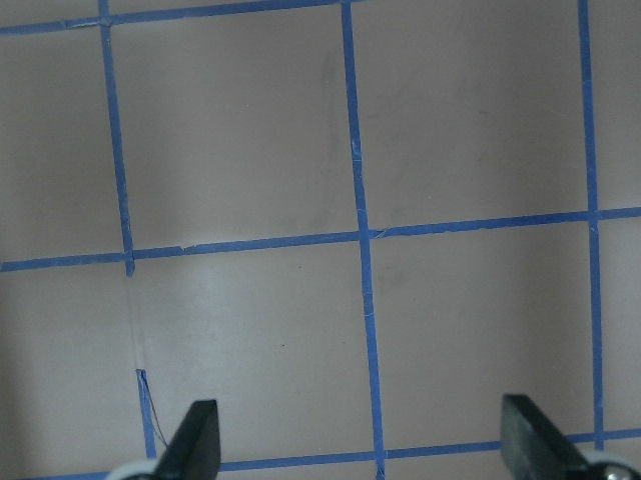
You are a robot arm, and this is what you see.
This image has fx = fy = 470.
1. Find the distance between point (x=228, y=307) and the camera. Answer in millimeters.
492
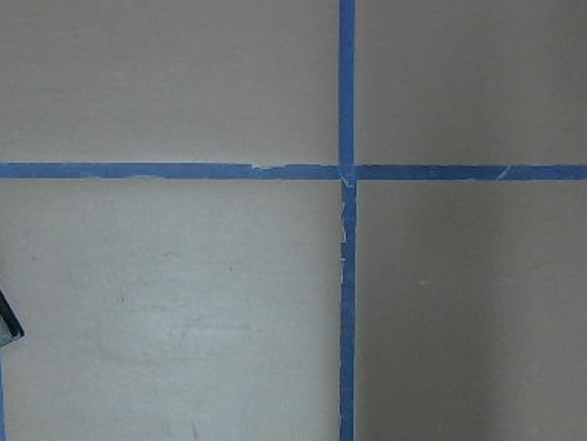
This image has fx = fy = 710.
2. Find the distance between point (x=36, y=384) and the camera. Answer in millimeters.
496
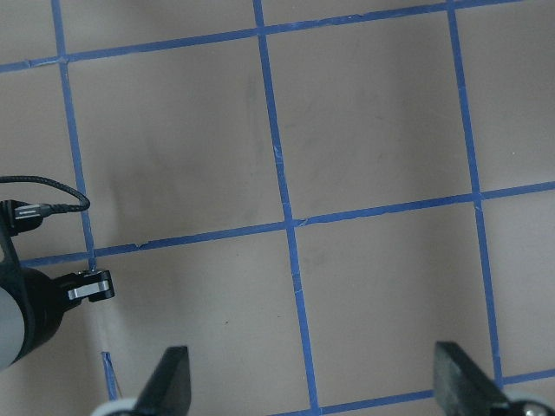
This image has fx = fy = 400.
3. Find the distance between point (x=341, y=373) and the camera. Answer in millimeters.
507
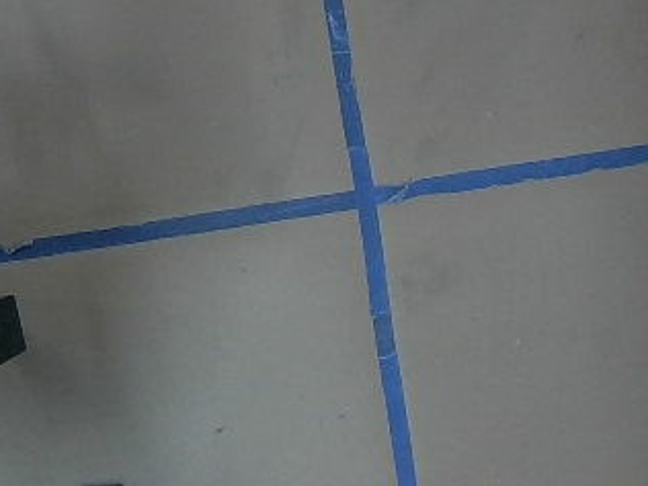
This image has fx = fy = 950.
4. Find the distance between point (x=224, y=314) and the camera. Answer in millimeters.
506
